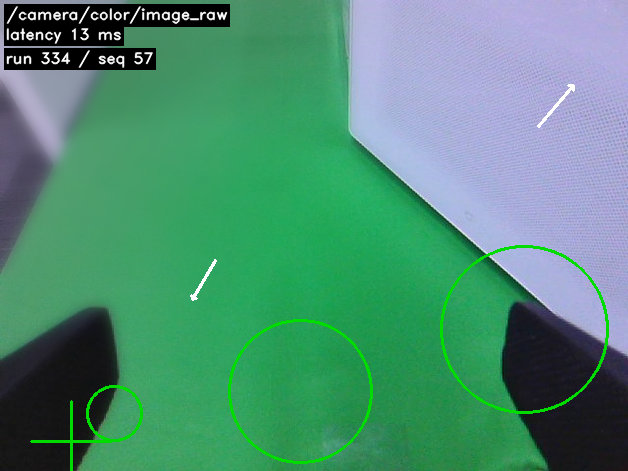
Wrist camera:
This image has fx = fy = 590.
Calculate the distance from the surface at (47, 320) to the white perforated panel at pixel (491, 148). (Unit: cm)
30.9 cm
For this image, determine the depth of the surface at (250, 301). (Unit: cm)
39.9 cm
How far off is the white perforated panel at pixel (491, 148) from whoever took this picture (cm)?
37.6 cm
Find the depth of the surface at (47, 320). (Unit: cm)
39.8 cm
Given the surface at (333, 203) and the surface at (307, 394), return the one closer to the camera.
the surface at (307, 394)
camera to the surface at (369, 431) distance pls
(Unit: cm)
33.9 cm
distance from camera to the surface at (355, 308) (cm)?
39.3 cm
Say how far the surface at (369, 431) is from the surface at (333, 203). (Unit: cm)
18.1 cm
